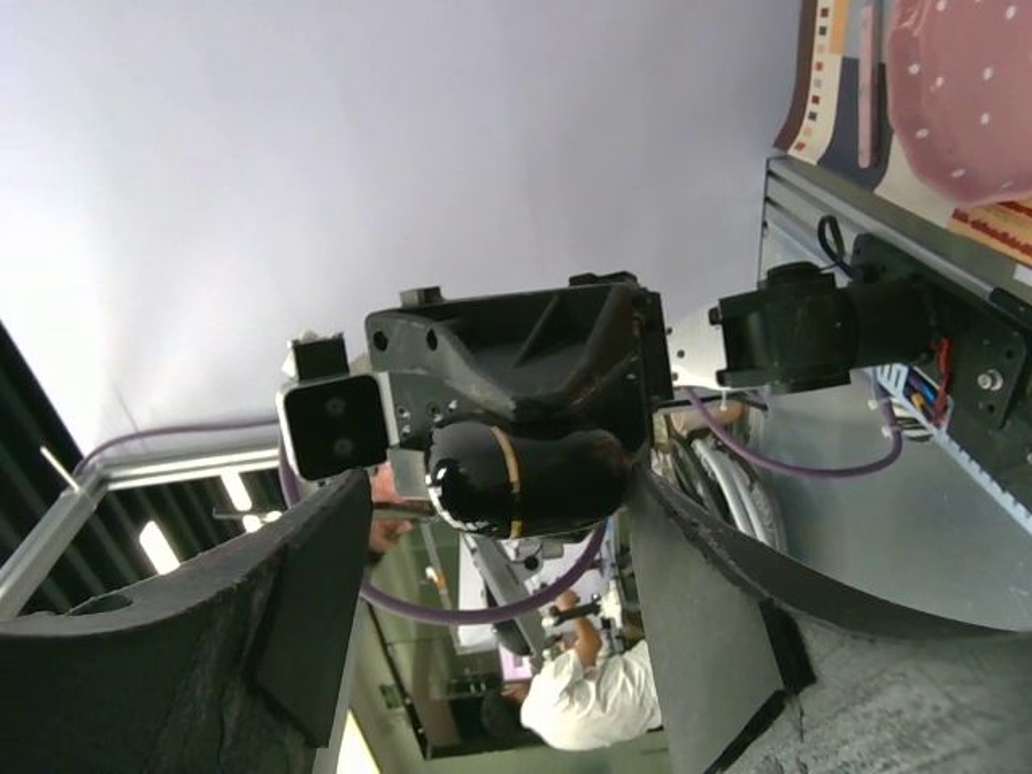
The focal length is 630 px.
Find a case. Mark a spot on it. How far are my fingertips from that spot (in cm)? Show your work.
Where the fingertips would meet: at (500, 478), depth ≈ 14.9 cm
Case: at (524, 474), depth ≈ 13.3 cm
Forward = object depth − fingertip depth = 13.3 − 14.9 = -1.6 cm
Right of the fingertips ≈ 0.6 cm
Down from the fingertips ≈ -0.3 cm
Straight-line distance = √(forward² + right² + down²) = √((-1.6)² + 0.6² + (-0.3)²) = 1.7 cm
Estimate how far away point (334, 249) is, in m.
0.724
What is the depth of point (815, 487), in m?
0.702
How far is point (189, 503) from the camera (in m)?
2.895
